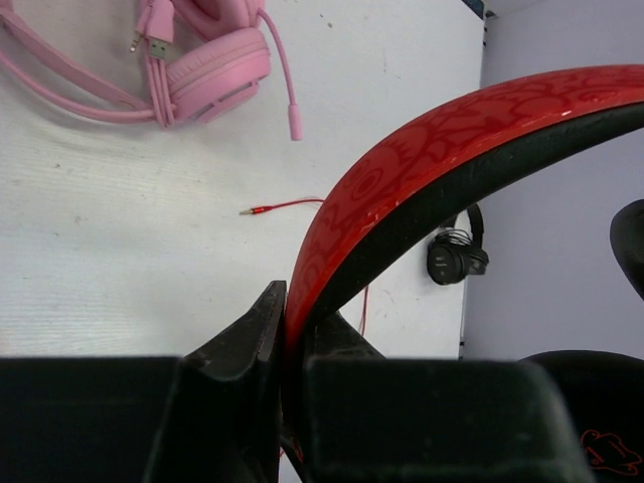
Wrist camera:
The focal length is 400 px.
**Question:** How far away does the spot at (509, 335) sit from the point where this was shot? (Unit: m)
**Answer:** 0.748 meters.

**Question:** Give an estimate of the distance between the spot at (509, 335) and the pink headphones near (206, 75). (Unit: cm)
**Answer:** ~70.6 centimeters

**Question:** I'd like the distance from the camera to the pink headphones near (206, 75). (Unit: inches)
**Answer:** Estimated at 11.7 inches.

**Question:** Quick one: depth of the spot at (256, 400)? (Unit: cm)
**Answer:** Somewhere near 6.6 centimeters.

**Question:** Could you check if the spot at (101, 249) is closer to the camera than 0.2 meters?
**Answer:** Nope.

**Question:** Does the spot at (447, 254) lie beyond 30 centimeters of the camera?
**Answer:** Yep.

